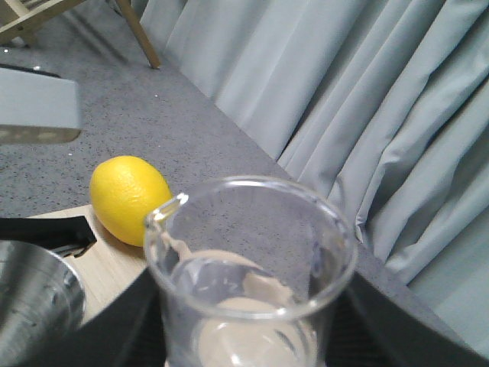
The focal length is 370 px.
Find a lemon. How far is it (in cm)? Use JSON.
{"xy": [131, 197], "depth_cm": 30.4}
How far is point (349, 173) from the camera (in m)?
0.595
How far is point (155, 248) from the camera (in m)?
0.097
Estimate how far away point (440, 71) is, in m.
0.496
